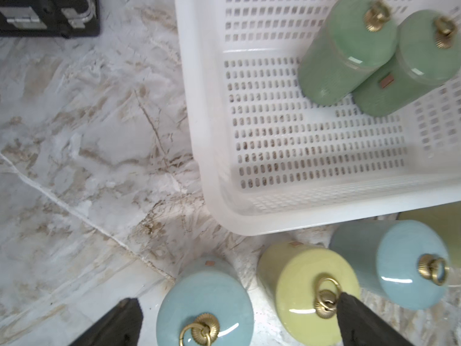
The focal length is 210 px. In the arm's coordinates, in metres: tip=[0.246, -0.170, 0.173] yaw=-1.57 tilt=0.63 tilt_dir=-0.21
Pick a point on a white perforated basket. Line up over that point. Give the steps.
White perforated basket: pixel (300, 164)
Where the gripper would land: (221, 258)
Error right in the image: about 0.109 m
Error up in the image: about 0.108 m
Image right, in the arm's axes = (cos(yaw), sin(yaw)) = (cos(-1.57), sin(-1.57)) = (0.001, -1.000)
Image up, in the arm's axes = (-sin(yaw), cos(yaw)) = (1.000, 0.001)
Move = error right * image right + error up * image up = 0.109 * (0.001, -1.000) + 0.108 * (1.000, 0.001) = (0.108, -0.109) m
Goal = tip + move = (0.246, -0.170) + (0.108, -0.109) = (0.354, -0.279) m
Length of the move = sqrt(0.108^2 + (-0.109)^2) = 0.153 m
Lined up to begin with (within 0.02 m)? 0.153 >= 0.02, so no
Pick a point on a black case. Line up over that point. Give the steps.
Black case: pixel (81, 18)
Where the gripper would land: (221, 258)
Error right in the image: about -0.165 m
Error up in the image: about 0.255 m
Image right, in the arm's axes = (cos(yaw), sin(yaw)) = (cos(-1.57), sin(-1.57)) = (0.001, -1.000)
Image up, in the arm's axes = (-sin(yaw), cos(yaw)) = (1.000, 0.001)
Move = error right * image right + error up * image up = -0.165 * (0.001, -1.000) + 0.255 * (1.000, 0.001) = (0.255, 0.165) m
Goal = tip + move = (0.246, -0.170) + (0.255, 0.165) = (0.501, -0.005) m
Length of the move = sqrt(0.255^2 + 0.165^2) = 0.304 m
Lined up to begin with (within 0.02 m)? 0.304 >= 0.02, so no
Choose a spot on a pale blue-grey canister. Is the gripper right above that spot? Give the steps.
Pale blue-grey canister: pixel (396, 255)
Where the gripper would land: (221, 258)
Error right in the image: about 0.156 m
Error up in the image: about 0.007 m
Image right, in the arm's axes = (cos(yaw), sin(yaw)) = (cos(-1.57), sin(-1.57)) = (0.001, -1.000)
Image up, in the arm's axes = (-sin(yaw), cos(yaw)) = (1.000, 0.001)
Move = error right * image right + error up * image up = 0.156 * (0.001, -1.000) + 0.007 * (1.000, 0.001) = (0.007, -0.156) m
Goal = tip + move = (0.246, -0.170) + (0.007, -0.156) = (0.253, -0.326) m
Length of the move = sqrt(0.007^2 + (-0.156)^2) = 0.156 m
Lined up (within 0.02 m)? 0.156 >= 0.02, so no
